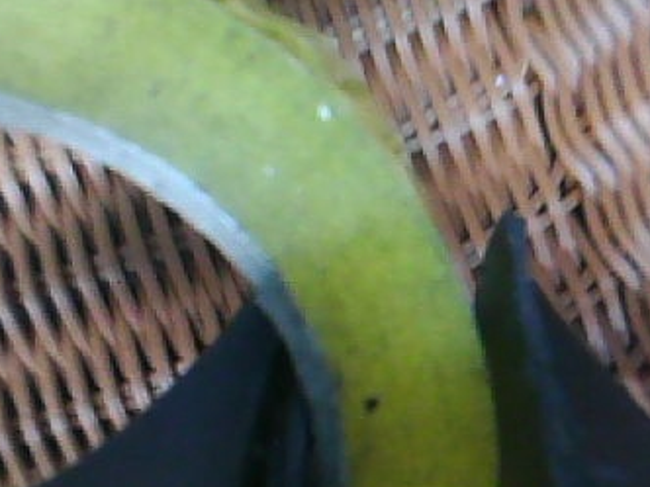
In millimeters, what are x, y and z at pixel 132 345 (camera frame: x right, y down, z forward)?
(-37, 19, 192)

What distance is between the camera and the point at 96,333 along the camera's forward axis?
194 mm

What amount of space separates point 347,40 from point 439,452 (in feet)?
0.35

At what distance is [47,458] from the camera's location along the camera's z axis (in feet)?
0.63

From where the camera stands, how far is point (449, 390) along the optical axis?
98 mm

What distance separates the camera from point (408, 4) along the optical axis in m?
0.19

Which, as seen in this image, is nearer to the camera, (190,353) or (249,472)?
(249,472)

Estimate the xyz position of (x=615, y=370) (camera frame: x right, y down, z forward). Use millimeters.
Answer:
(56, 24, 185)

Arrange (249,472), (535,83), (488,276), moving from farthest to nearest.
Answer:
(535,83) > (488,276) > (249,472)

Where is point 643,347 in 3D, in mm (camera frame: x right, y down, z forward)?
(60, 20, 182)

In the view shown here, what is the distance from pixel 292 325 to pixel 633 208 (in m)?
0.10

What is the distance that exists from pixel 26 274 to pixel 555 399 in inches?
5.13

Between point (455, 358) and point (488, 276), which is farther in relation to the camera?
point (488, 276)

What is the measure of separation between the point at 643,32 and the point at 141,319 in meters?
0.11

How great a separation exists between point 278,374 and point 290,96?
0.03 metres

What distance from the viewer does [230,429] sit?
83mm

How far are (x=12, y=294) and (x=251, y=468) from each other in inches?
4.93

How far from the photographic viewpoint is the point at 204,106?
8.9cm

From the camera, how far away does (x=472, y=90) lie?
0.18 m

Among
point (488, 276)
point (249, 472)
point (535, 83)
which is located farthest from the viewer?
point (535, 83)

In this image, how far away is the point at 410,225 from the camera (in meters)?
0.10

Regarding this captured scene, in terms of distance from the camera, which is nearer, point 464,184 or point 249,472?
point 249,472

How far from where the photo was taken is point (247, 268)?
0.304 feet
